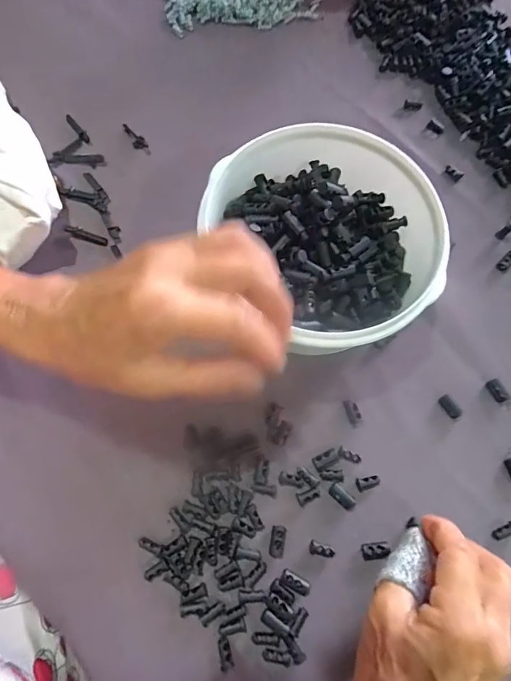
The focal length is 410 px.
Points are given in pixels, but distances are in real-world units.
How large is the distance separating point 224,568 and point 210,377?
149 mm

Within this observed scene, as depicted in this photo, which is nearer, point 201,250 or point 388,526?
point 201,250

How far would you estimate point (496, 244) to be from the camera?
35.4 cm

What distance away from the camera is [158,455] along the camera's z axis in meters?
0.297

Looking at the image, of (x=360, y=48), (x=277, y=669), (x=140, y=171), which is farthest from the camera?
(x=360, y=48)

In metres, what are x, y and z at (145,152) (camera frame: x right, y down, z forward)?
(-0.099, -0.169, 0.368)

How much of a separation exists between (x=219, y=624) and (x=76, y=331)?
0.689ft

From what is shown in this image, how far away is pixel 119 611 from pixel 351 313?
9.86 inches

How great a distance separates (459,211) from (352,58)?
19.2cm

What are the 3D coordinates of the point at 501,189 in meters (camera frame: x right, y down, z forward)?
(0.222, -0.136, 0.369)

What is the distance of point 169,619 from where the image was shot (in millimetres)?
262

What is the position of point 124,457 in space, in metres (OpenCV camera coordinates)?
(-0.095, 0.085, 0.298)

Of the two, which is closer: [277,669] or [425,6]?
[277,669]

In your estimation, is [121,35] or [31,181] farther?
[121,35]

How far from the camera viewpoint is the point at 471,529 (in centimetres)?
28.5

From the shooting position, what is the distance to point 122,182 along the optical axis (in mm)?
368

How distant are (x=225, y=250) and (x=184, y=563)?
0.685 ft

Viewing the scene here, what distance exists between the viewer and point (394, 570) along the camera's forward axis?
0.243 m

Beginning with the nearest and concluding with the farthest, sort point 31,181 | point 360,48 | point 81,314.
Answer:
point 81,314 → point 31,181 → point 360,48

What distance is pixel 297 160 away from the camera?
12.43 inches

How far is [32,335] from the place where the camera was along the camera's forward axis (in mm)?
205

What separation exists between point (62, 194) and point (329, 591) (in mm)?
373

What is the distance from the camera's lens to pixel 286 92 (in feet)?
1.278
